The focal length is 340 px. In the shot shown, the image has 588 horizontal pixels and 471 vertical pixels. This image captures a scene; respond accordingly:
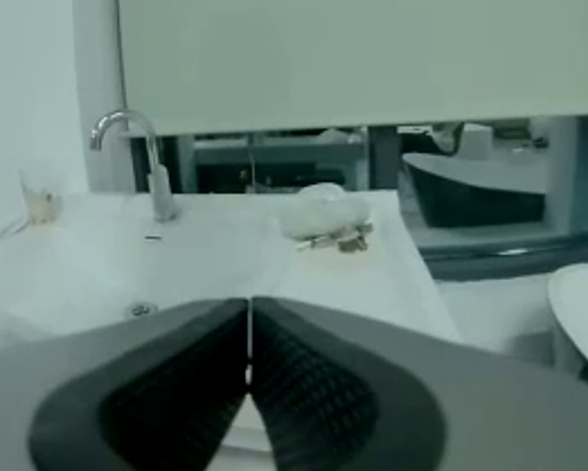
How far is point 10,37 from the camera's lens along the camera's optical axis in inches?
26.27

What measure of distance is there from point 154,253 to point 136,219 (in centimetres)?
13.8

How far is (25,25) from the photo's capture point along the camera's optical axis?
0.650 m

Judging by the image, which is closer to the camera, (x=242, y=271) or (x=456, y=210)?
(x=242, y=271)

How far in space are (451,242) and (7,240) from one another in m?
1.454

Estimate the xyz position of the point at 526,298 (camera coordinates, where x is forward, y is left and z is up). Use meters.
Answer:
(0.980, -0.691, -0.225)

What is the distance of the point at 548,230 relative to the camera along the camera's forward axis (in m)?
1.321

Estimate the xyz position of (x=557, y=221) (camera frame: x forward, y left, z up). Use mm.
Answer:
(1302, -1107, -14)

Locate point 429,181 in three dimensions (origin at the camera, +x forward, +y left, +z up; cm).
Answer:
(159.6, -65.2, 23.3)

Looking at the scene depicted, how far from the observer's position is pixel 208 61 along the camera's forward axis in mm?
818

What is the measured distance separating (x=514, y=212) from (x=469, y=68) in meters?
0.936

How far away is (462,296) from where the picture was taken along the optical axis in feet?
3.426

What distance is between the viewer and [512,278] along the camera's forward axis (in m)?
1.080

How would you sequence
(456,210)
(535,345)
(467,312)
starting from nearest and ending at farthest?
(535,345), (467,312), (456,210)

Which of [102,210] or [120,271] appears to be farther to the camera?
[102,210]

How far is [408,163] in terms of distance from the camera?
1.665 meters

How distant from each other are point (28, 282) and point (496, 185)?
1692mm

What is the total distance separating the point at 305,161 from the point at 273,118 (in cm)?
63.8

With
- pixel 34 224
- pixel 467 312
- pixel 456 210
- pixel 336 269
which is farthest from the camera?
pixel 456 210

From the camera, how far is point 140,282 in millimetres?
638

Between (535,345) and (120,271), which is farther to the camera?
(535,345)

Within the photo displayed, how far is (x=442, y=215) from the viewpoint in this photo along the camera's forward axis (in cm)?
157.1

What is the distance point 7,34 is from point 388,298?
1.162 metres
